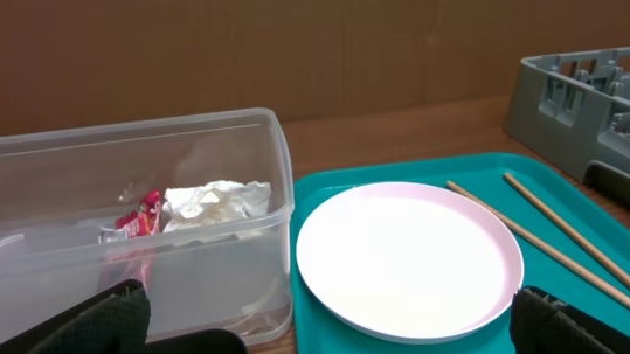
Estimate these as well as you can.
Estimate, in the real 3D scene, the distance from the spot at pixel (471, 270) to the spot at pixel (145, 240).
(A) 436 millimeters
(B) 251 millimeters
(B)
Camera-to-spot at pixel (471, 270) range?
(A) 202 millimeters
(B) 316 millimeters
(B)
From this vantage point, how far off is the spot at pixel (138, 28)?
(A) 1601 millimeters
(B) 2823 millimeters
(C) 515 millimeters
(D) 908 millimeters
(C)
How much is the distance from the spot at pixel (434, 297) to the spot at pixel (278, 104)?
(A) 404 millimeters
(B) 764 millimeters
(A)
Which is nearer in depth, the spot at pixel (145, 240) or the spot at pixel (278, 104)?
(A) the spot at pixel (278, 104)
(B) the spot at pixel (145, 240)
(B)
Along the viewing direction, how far away is the spot at pixel (275, 139)?
(A) 75 millimeters
(B) 330 millimeters
(C) 157 millimeters
(B)
Work out how far the spot at pixel (251, 110) is from the camera's viewpoint.
(A) 249 millimeters
(B) 378 millimeters
(B)
What distance separates the spot at pixel (434, 297) from the camera?
(A) 296 millimeters
(B) 156 millimeters
(A)
